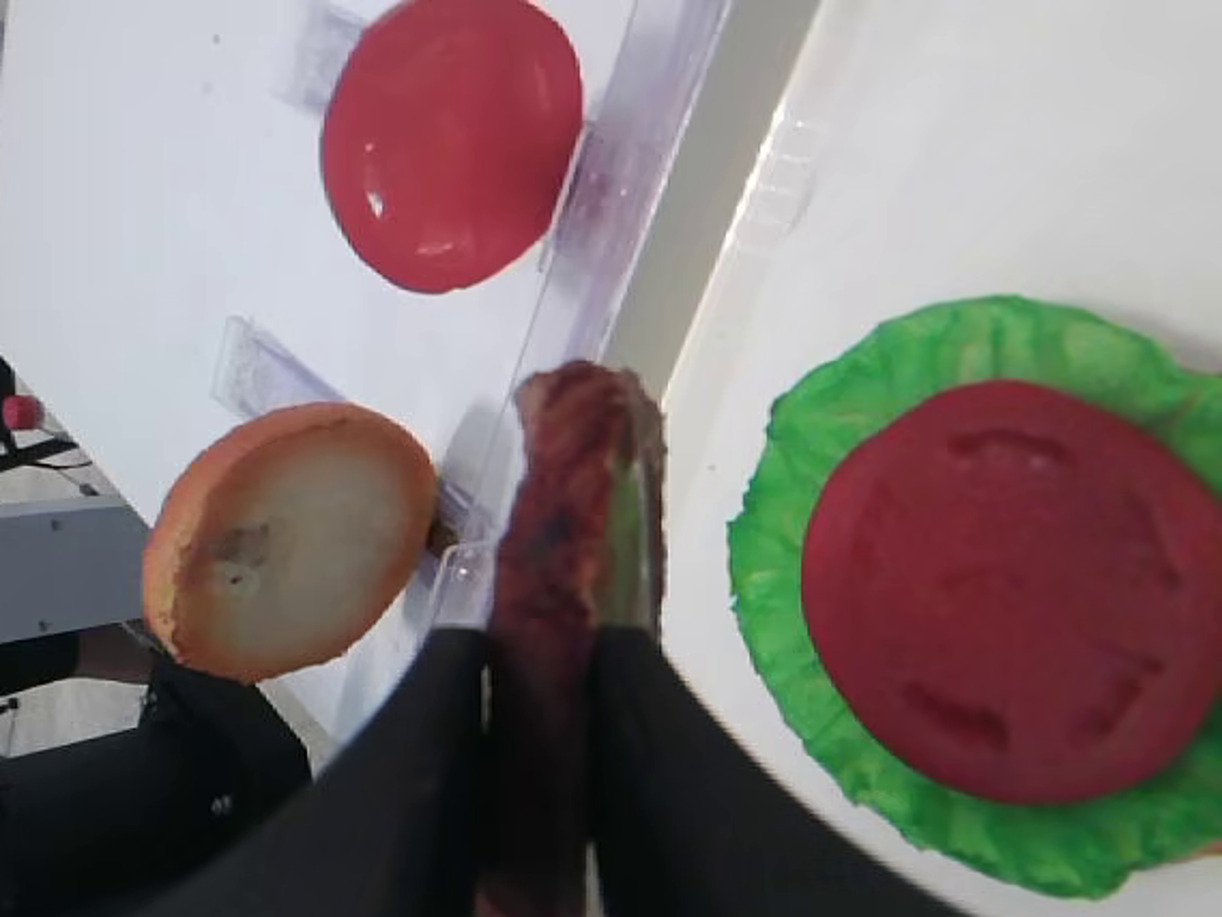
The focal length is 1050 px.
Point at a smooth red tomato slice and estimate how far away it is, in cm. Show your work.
Location: (1014, 552)
Edges: (1012, 383), (1012, 802)
Apparent size = 802 − 383 = 419 px
Real size ≈ 8.0 cm
Distance from the camera = focal length × real size ÷ apparent size = 1050 × 8.0 ÷ 419 = 20.0 cm
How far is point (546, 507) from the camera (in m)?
0.116
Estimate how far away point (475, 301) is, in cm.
34.9
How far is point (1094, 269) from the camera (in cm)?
21.9
